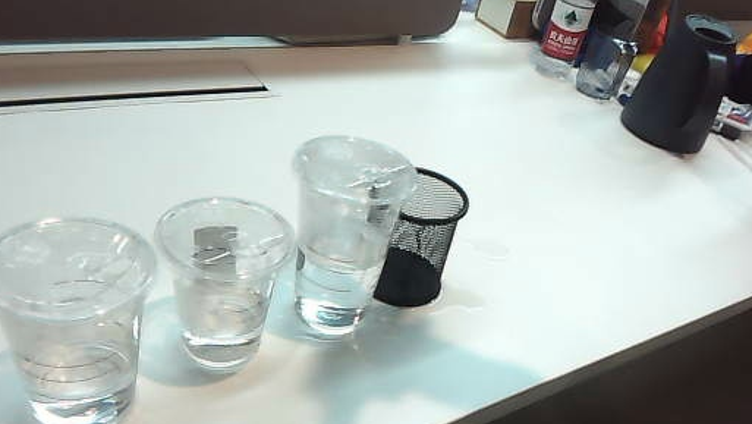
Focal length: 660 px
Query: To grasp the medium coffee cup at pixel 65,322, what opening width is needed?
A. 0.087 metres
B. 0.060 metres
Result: A.
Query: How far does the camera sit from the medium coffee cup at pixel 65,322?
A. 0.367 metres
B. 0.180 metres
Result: A.
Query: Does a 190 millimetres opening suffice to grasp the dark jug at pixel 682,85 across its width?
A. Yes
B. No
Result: A.
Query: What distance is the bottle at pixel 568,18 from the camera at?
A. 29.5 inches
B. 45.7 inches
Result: B.
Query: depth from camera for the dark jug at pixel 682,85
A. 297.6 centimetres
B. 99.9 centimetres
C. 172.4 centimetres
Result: B.
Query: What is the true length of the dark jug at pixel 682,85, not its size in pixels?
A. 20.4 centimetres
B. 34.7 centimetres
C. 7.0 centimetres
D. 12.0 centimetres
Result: A.
